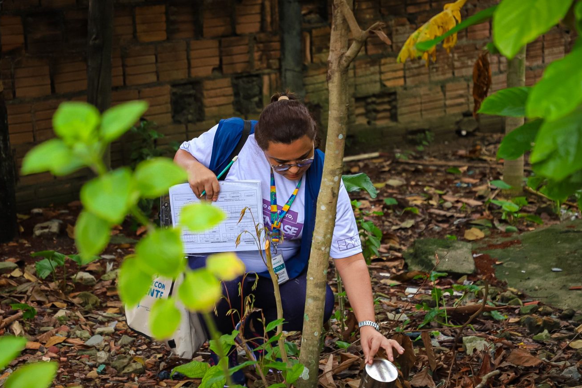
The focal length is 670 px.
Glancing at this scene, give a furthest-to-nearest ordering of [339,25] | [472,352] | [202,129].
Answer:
[202,129], [472,352], [339,25]

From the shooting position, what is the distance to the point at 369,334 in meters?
2.58

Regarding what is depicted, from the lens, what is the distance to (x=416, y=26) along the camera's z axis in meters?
7.59

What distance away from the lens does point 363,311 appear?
2.71 m

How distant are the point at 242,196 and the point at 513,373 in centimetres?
143

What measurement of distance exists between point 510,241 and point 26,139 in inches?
155

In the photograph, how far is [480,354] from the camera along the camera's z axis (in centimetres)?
316

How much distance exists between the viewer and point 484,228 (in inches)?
217

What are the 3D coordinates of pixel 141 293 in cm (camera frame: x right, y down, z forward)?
(-23, 15, 100)

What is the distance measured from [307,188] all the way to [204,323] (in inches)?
31.6

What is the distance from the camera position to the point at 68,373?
11.1 feet

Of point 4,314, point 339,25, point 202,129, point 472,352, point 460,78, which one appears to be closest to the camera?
point 339,25

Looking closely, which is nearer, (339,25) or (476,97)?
(339,25)

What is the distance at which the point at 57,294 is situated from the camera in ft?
13.7

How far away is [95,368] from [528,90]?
2.72 meters

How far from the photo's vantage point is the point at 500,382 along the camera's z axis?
2.90 m

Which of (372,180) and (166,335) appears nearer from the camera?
(166,335)

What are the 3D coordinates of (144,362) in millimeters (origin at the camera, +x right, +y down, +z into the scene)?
(-781, 896, 3546)

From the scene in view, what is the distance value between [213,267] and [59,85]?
5.07 m

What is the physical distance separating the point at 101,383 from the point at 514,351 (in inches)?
78.5

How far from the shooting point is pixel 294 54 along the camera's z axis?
22.3ft

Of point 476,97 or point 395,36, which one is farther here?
point 395,36

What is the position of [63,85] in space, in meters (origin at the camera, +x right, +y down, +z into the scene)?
(-1.93, -0.92, 5.66)
